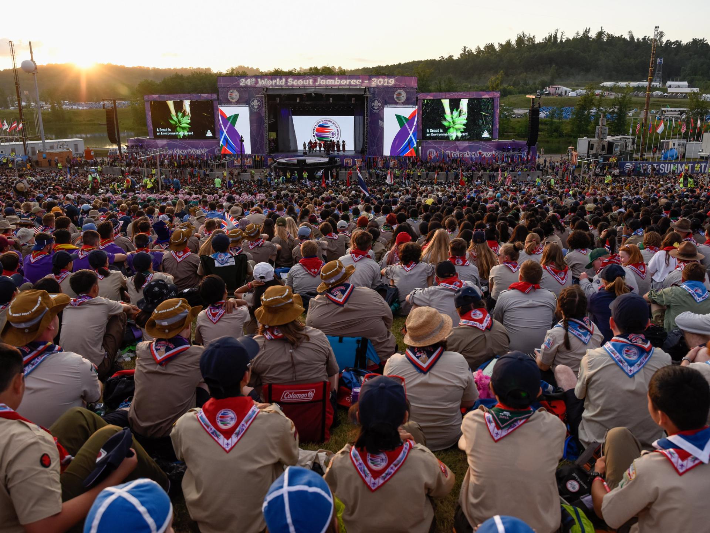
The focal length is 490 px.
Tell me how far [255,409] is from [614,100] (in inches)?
3160

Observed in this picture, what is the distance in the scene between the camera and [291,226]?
337 inches

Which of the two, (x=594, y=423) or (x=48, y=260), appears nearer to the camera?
(x=594, y=423)

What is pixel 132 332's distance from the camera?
530cm

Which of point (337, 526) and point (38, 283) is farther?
point (38, 283)

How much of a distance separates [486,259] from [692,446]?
5044mm

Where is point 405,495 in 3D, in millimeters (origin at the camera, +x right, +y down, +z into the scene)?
(233, 1064, 2266)

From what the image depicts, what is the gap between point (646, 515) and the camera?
2.19 meters

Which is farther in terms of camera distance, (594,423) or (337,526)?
(594,423)

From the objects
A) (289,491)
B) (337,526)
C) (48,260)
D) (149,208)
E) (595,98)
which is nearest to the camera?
(289,491)

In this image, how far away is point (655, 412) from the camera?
2.25 metres

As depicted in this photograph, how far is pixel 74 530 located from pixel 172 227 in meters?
7.77

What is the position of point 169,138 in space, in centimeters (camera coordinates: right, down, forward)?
(-1512, -1039, 3975)

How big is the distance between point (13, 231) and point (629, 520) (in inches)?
413

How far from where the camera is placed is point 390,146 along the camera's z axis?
3647 centimetres

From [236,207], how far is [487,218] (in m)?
5.50

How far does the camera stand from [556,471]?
9.54ft

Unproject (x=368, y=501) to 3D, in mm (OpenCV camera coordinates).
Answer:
(61, 1093, 2268)

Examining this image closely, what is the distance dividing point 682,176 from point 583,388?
90.6 ft

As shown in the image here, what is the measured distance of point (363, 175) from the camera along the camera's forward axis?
3344cm

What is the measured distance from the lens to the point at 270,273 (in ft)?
16.5

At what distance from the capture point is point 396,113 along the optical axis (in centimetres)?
3578

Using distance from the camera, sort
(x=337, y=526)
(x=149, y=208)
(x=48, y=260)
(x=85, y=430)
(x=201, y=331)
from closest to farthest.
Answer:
(x=337, y=526)
(x=85, y=430)
(x=201, y=331)
(x=48, y=260)
(x=149, y=208)
